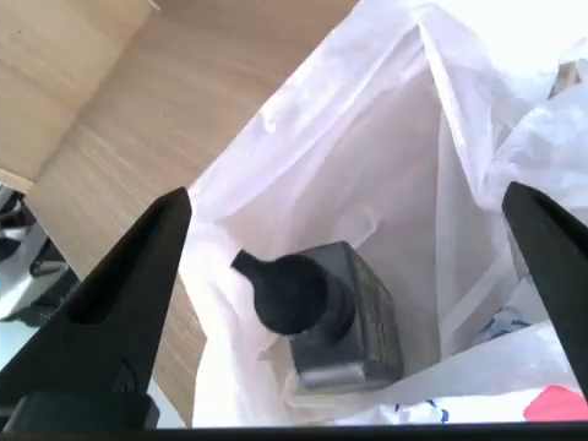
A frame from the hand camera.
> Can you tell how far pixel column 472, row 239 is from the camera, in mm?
245 millimeters
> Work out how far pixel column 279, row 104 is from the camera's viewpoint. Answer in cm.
26.2 centimeters
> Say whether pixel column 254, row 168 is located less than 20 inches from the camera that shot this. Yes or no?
yes
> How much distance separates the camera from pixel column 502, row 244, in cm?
23.4 centimeters
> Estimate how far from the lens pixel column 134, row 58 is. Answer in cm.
56.9 centimeters
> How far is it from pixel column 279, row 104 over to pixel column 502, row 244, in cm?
16.5 centimeters
